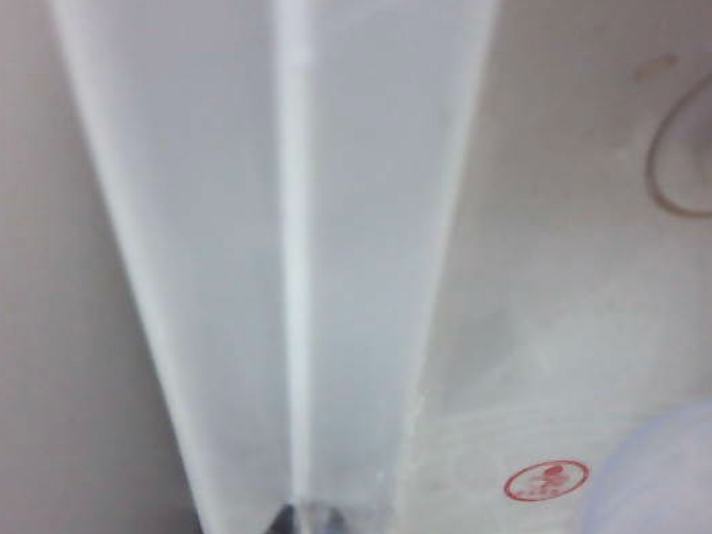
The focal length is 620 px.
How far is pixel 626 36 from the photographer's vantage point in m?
0.089

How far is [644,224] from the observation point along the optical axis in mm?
114

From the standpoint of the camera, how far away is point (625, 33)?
0.089 meters

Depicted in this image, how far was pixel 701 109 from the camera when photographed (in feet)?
0.323

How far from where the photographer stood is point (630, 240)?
11.7cm

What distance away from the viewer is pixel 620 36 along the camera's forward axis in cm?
8.9

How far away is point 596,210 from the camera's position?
0.365 ft

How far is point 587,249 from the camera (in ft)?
0.387
